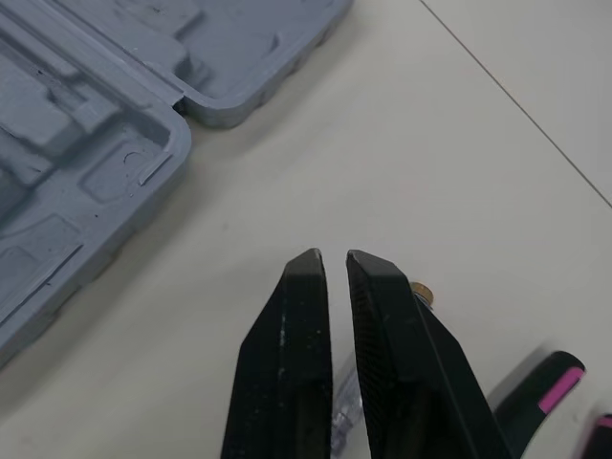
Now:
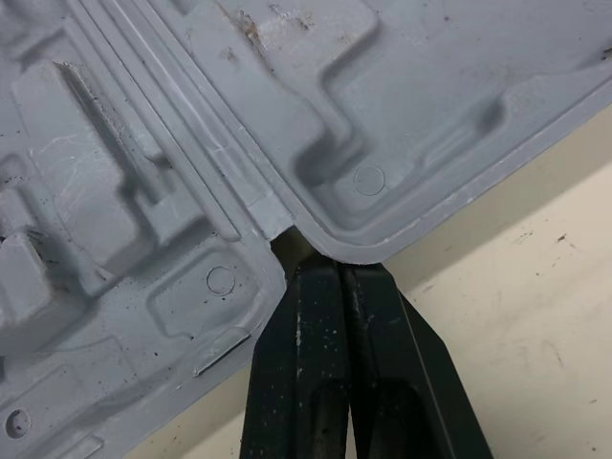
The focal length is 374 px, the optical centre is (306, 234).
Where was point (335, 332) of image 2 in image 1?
on the gripper
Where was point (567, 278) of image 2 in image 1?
out of view
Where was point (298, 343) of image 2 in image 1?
on the gripper
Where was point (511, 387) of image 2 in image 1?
out of view
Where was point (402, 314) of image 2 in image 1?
on the gripper
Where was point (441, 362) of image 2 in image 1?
on the gripper
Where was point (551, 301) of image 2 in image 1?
out of view
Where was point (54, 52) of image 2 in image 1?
out of view
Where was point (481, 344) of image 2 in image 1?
out of view
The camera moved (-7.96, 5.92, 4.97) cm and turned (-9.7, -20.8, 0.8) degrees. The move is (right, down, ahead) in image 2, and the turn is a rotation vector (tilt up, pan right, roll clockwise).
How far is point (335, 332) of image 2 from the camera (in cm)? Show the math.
Same point in image 1: it moves with the camera, so can't triangulate
Depth ≈ 6.5 cm
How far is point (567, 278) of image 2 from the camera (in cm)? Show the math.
Same point in image 1: out of view, so can't triangulate
Depth ≈ 9.5 cm
